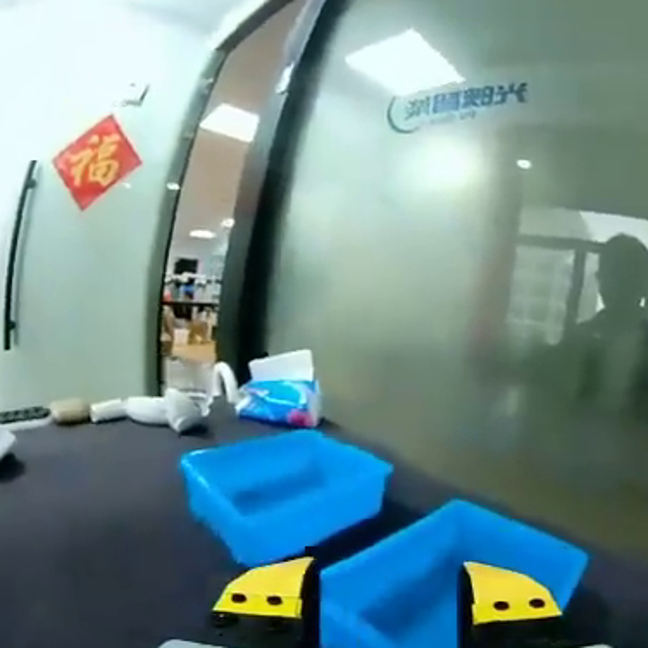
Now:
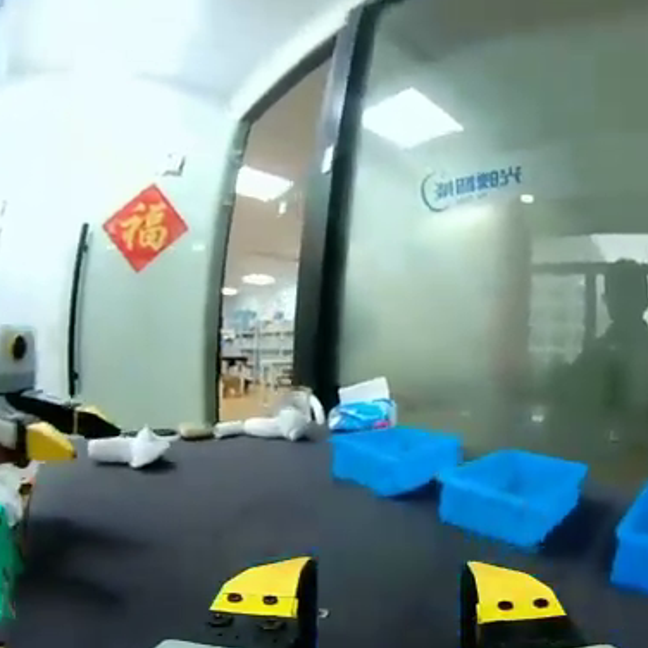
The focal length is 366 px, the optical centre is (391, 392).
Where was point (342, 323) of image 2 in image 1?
[278, 281]
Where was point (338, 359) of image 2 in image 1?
[270, 321]
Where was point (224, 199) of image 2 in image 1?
[185, 130]
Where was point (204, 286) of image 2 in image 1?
[153, 227]
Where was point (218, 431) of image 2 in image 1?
[95, 414]
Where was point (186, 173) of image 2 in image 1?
[148, 103]
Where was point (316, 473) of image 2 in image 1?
[174, 498]
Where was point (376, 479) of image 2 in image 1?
[233, 540]
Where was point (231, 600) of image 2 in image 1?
on the gripper
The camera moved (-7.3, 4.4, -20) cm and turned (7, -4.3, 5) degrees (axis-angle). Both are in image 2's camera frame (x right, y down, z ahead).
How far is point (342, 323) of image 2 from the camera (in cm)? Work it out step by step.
Match in image 1: (278, 281)
Lens distortion: too large to triangulate
Depth ≈ 94.6 cm
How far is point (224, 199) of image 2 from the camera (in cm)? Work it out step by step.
Match in image 1: (185, 130)
Lens distortion: too large to triangulate
Depth ≈ 153.0 cm
